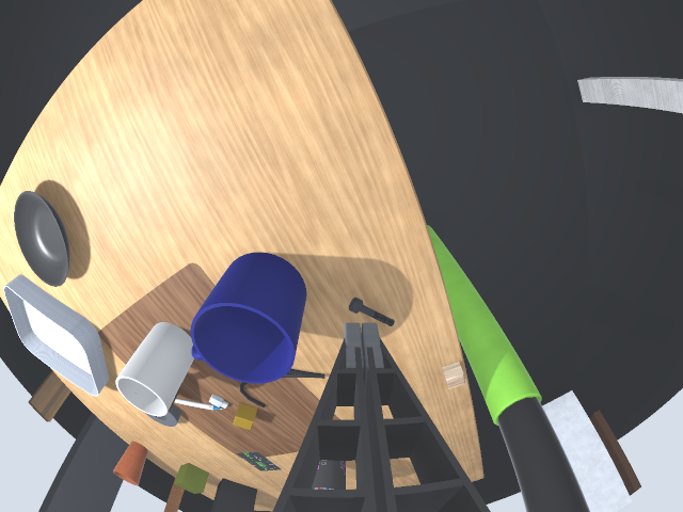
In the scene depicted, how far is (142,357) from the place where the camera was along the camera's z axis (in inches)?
10.31

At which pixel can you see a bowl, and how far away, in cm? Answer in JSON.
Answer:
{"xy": [42, 238], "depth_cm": 26.7}

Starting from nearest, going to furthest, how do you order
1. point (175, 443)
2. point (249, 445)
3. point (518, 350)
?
point (249, 445) < point (175, 443) < point (518, 350)

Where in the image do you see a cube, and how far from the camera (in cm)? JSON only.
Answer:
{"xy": [244, 416], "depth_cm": 36.6}

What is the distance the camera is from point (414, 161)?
3.077ft

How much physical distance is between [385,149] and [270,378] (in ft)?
0.72

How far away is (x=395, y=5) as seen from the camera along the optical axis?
70.3 cm

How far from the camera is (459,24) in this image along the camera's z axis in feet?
2.35

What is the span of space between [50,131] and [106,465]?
1551 millimetres

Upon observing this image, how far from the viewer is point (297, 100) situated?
218 millimetres

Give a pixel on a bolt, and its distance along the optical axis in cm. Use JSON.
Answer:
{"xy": [358, 306], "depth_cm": 28.7}

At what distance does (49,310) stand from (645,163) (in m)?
2.10

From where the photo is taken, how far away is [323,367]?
1.132 ft

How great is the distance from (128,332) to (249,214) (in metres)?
0.27

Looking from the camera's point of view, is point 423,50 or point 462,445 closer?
point 462,445

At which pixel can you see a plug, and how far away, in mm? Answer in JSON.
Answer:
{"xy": [218, 401], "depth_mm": 374}

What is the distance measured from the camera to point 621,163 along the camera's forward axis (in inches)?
34.44

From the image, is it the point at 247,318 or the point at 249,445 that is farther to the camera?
the point at 249,445

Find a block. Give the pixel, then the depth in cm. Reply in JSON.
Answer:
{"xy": [454, 376], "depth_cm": 32.5}

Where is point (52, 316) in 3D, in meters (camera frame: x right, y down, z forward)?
(-0.439, 0.092, 0.291)

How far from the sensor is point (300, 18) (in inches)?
7.32

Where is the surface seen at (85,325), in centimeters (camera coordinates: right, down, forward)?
(-38.6, 10.6, 32.2)

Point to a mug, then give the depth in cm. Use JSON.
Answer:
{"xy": [247, 332], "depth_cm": 29.1}
